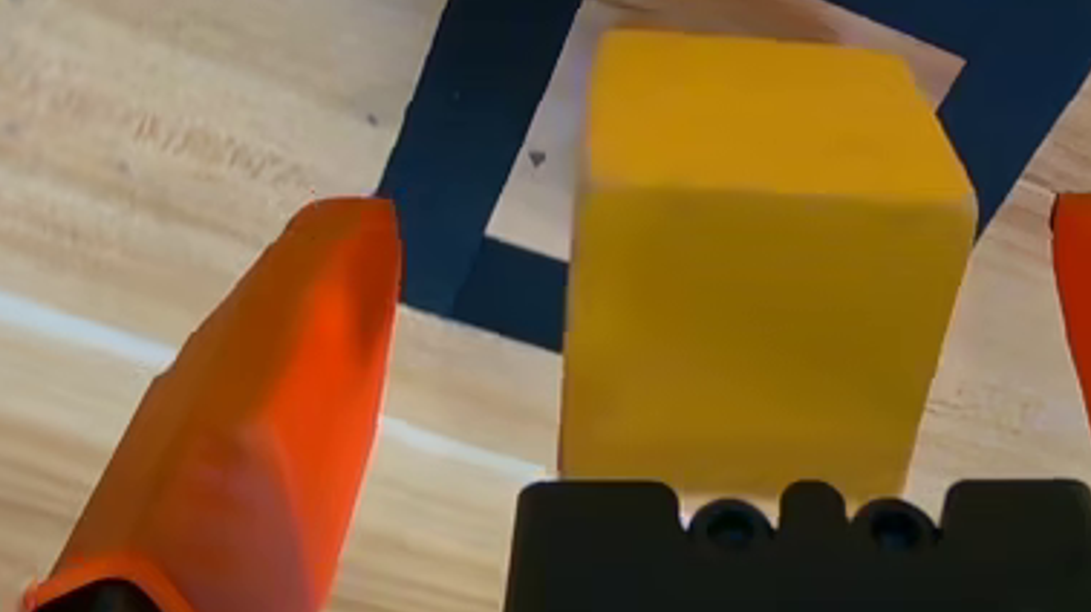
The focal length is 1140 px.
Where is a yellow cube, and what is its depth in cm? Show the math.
Position in the image: (777, 212)
Endpoints: (572, 249), (957, 288)
Size in the image = √((957 − 572)² + (288 − 249)²) = 387 px
Real size ≈ 4.0 cm
Distance from the camera = focal length × real size ÷ size in the image = 1140 × 4.0 ÷ 387 = 11.8 cm
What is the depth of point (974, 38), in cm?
18.6
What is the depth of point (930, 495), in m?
0.233
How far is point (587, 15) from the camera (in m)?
0.183
